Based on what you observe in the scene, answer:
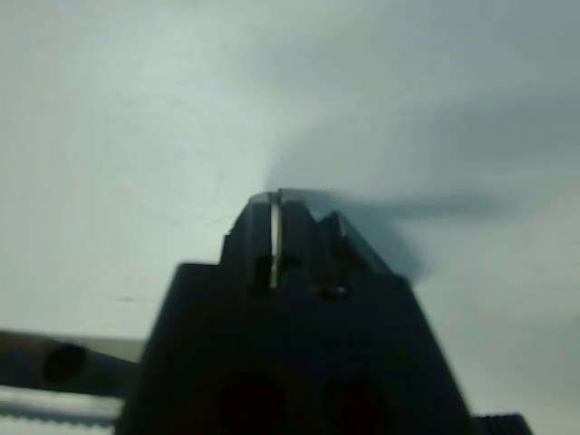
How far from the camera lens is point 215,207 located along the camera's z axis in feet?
0.43

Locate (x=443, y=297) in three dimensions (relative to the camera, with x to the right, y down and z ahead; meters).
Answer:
(0.083, 0.039, 0.130)

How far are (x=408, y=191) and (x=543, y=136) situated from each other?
0.167ft

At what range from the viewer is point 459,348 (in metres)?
0.14

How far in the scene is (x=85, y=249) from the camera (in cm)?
15.2

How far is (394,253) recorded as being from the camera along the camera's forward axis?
12.5cm

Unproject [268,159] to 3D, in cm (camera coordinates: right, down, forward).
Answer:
(-0.2, -2.6, 11.7)

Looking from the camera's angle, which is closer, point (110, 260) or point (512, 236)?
point (512, 236)

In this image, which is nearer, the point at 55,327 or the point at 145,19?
the point at 145,19

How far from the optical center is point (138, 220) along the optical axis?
0.14m

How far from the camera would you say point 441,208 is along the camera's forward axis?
0.11 metres

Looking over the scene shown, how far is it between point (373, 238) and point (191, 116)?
9.7cm

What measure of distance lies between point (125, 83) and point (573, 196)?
0.19 m

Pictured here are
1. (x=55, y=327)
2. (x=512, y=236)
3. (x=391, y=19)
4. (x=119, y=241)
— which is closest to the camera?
(x=391, y=19)

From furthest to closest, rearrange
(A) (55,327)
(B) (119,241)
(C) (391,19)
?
(A) (55,327), (B) (119,241), (C) (391,19)

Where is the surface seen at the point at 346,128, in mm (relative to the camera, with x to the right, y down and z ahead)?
(29, -36, 107)

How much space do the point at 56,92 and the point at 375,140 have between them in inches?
5.56

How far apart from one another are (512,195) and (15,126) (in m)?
0.23

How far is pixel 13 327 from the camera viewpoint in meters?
0.19

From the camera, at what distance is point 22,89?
0.12 m

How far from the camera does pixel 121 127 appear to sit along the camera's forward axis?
12.0 centimetres

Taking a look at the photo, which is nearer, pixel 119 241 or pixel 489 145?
pixel 489 145
